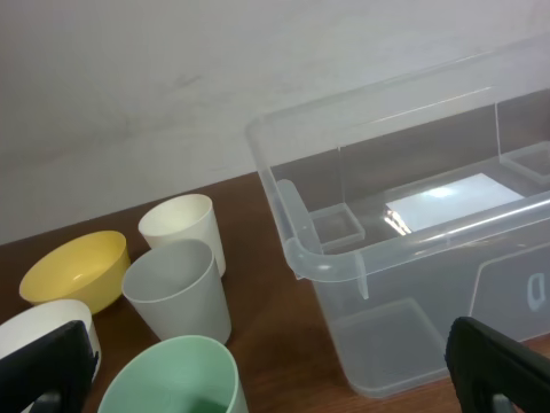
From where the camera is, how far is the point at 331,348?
29.5cm

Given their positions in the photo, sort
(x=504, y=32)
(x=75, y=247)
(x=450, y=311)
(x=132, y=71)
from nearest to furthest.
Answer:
(x=450, y=311), (x=75, y=247), (x=132, y=71), (x=504, y=32)

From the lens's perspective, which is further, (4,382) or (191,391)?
(191,391)

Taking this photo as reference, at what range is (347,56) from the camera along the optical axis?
0.57m

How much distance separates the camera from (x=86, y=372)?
9.3 centimetres

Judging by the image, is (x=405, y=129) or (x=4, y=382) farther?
(x=405, y=129)

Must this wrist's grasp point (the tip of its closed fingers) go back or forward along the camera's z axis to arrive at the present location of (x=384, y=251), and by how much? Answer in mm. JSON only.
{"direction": "forward", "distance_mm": 77}

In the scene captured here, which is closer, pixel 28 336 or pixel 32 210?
pixel 28 336

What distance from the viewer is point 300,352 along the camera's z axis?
300 mm

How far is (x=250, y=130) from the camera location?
1.260ft

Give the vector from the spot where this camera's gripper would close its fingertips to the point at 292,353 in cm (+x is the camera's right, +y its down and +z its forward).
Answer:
(1.5, 8.5, 20.5)

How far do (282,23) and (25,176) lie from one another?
0.47 metres

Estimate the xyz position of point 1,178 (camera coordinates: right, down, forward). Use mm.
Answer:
(-436, -45, 587)

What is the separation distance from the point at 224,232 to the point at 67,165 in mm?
301

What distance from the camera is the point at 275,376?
0.941 ft

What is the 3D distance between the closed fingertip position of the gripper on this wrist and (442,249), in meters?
0.11

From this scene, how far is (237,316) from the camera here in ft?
1.15

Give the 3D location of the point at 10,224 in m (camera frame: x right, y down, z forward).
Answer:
(-0.447, 0.030, 0.623)

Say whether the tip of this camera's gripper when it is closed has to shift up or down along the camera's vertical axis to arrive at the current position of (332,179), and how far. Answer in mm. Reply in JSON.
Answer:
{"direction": "up", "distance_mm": 65}

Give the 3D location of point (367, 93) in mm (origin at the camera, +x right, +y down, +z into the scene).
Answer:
(98, -120, 396)

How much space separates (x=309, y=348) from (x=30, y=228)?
0.56m

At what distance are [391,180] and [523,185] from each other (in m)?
0.14

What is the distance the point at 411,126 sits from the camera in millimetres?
423

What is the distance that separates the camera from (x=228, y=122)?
1.930ft

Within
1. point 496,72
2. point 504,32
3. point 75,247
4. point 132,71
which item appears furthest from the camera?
point 504,32

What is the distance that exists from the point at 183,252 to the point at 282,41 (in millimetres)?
370
